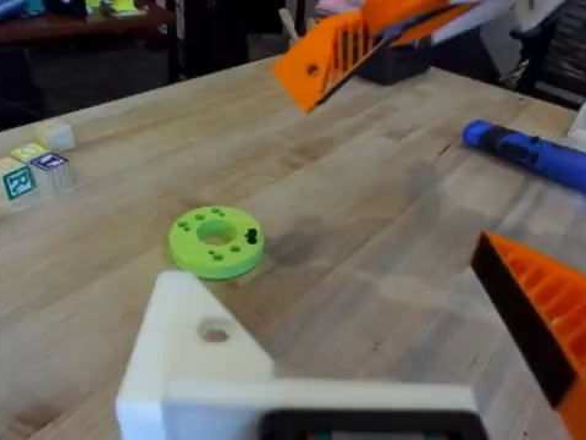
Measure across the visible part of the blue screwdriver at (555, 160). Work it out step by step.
True size ≈ 4.3 cm
Opposite edges: (550, 178), (560, 146)
Size in the image = √((560 - 550)² + (178 - 146)²) = 34 px
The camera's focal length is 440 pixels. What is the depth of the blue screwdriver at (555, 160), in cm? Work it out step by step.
Distance = focal length · true size / size in the image = 440 · 4.3 / 34 = 55.6 cm
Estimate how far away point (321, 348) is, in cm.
34.3
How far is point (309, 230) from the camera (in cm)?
45.9
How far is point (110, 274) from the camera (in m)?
0.385
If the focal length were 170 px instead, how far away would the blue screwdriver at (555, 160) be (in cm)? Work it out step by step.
Distance = focal length · true size / size in the image = 170 · 4.3 / 34 = 21.5 cm
